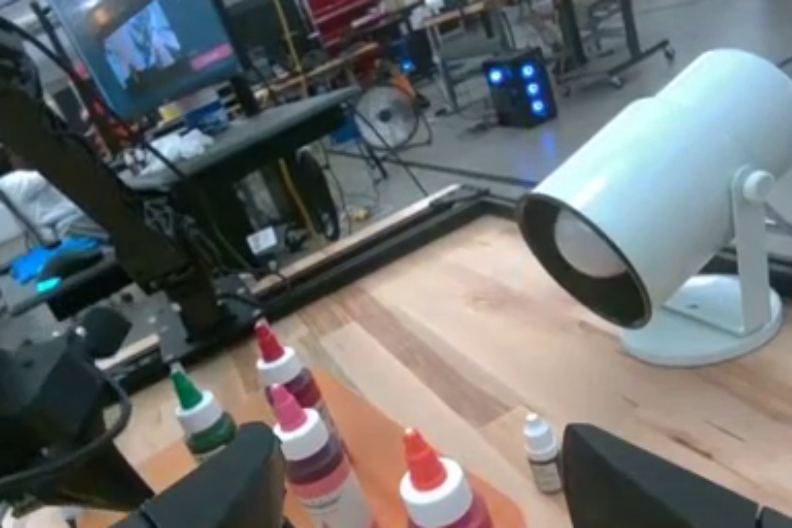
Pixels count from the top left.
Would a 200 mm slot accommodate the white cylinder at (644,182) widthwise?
Yes
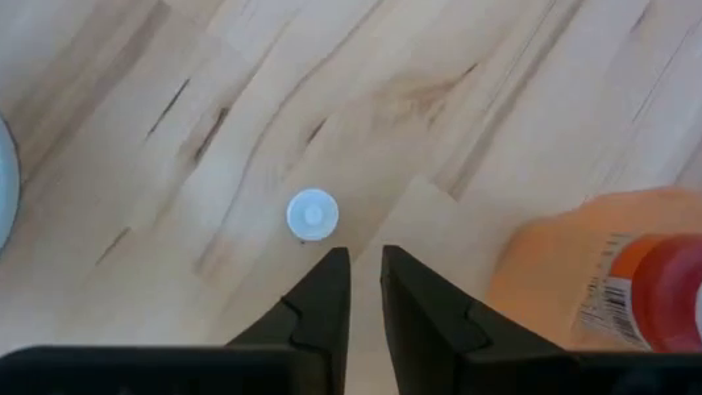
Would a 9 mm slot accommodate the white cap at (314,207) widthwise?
No
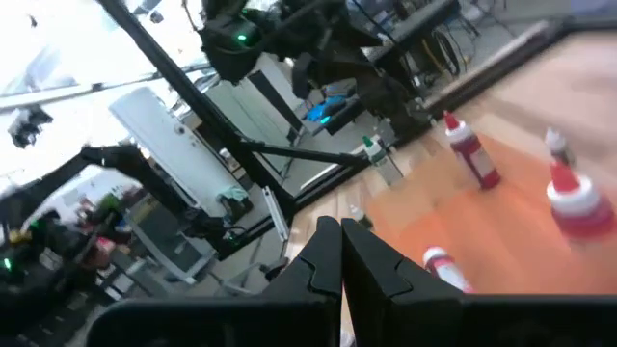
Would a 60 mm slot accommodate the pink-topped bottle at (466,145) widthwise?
Yes
